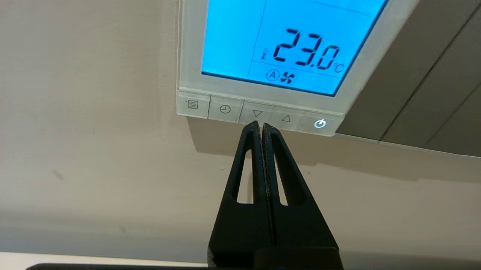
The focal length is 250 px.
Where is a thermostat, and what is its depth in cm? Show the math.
Position in the image: (281, 56)
Edge pixels: (179, 67), (375, 67)
Apparent size = 375 - 179 = 196 px
True size ≈ 8.6 cm
Depth = focal length * true size / apparent size = 250 * 8.6 / 196 = 11.0 cm
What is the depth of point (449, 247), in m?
0.28
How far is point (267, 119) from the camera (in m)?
0.12
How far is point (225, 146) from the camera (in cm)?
16.4
